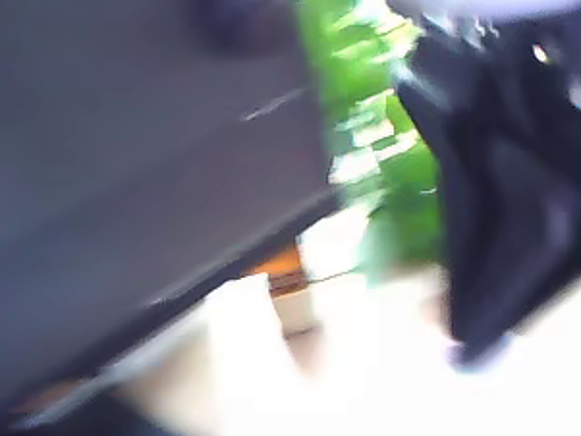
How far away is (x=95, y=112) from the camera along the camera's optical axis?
51.3cm

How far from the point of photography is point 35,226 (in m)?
0.50

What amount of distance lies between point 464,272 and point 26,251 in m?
0.32

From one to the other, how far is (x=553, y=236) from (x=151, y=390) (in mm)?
524

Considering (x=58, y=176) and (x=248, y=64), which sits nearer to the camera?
(x=58, y=176)

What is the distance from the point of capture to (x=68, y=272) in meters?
0.51

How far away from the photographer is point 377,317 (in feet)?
2.33

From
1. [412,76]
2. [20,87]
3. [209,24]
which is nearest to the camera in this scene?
[412,76]

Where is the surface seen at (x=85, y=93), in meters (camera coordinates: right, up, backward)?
(-0.116, 0.070, -0.508)

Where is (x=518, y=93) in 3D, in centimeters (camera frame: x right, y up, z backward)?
(5.3, 2.9, -20.8)

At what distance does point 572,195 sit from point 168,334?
59.5 centimetres

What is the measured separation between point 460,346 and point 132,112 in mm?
335

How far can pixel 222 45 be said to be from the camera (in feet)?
1.86

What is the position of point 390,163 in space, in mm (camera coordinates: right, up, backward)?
(82, 45, -723)

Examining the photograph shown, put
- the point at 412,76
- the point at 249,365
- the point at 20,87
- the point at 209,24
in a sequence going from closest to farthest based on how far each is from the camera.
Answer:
the point at 412,76
the point at 20,87
the point at 209,24
the point at 249,365

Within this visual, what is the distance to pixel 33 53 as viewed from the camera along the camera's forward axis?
485 millimetres

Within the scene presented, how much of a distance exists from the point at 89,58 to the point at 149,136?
0.06 m

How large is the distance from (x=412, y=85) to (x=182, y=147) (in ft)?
1.13

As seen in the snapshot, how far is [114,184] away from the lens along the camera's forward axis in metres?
0.53

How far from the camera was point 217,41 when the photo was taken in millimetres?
562

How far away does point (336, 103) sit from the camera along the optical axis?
0.68 metres

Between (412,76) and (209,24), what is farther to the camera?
(209,24)

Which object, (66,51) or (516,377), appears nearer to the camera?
(66,51)
